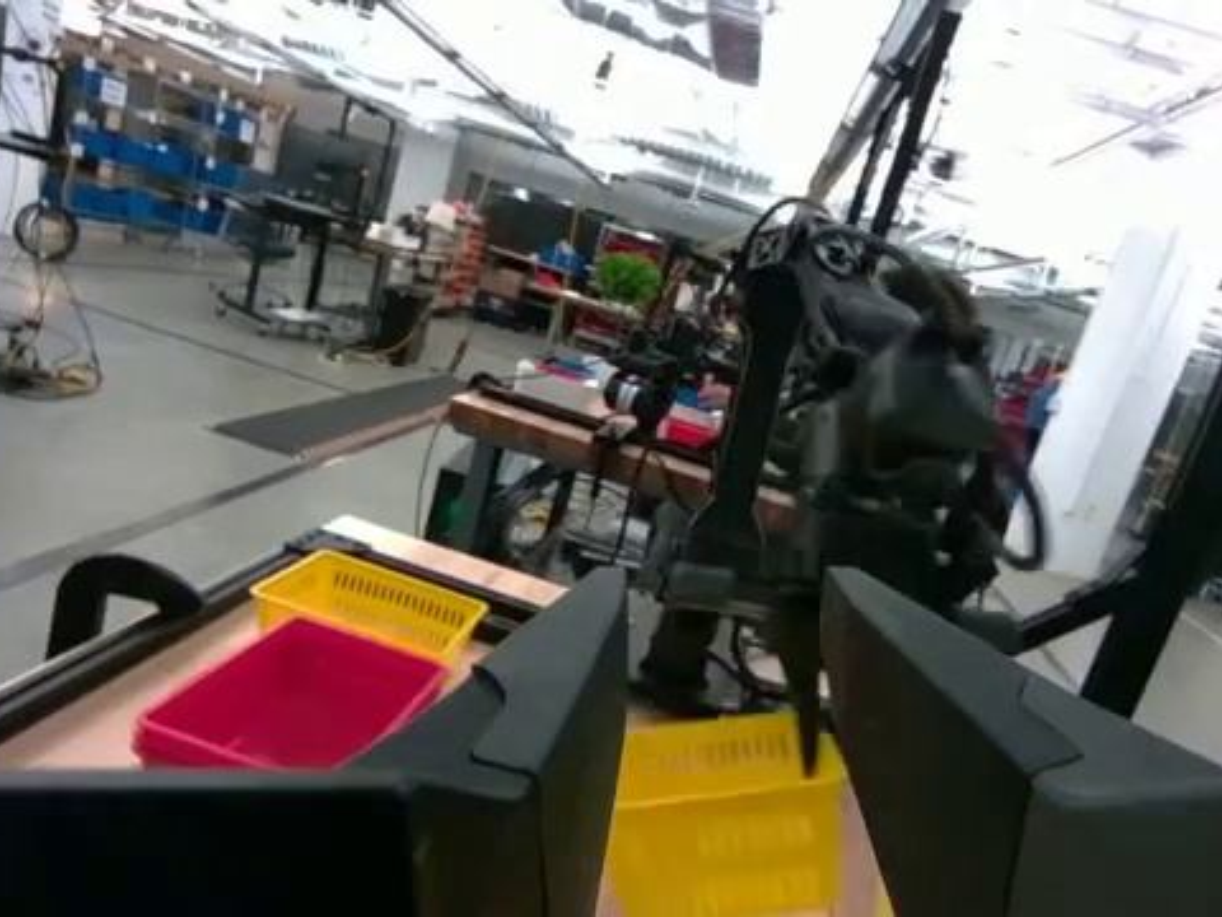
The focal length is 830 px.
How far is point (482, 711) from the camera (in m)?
0.066
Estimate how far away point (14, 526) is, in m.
2.470
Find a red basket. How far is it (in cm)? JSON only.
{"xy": [319, 689], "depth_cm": 56.5}
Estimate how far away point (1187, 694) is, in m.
3.664
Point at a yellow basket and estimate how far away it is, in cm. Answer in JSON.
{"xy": [360, 597], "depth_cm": 69.7}
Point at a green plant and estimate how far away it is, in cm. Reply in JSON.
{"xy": [625, 271], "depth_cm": 292.7}
